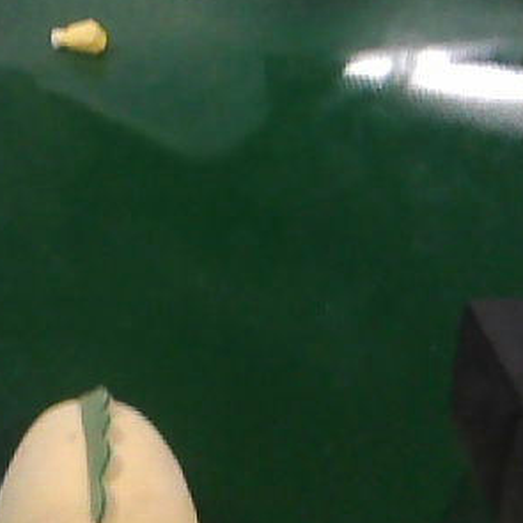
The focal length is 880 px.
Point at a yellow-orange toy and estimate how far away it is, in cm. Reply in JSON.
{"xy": [82, 38], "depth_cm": 70.4}
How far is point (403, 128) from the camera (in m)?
0.595
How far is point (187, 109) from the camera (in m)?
0.633
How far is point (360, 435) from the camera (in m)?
0.407
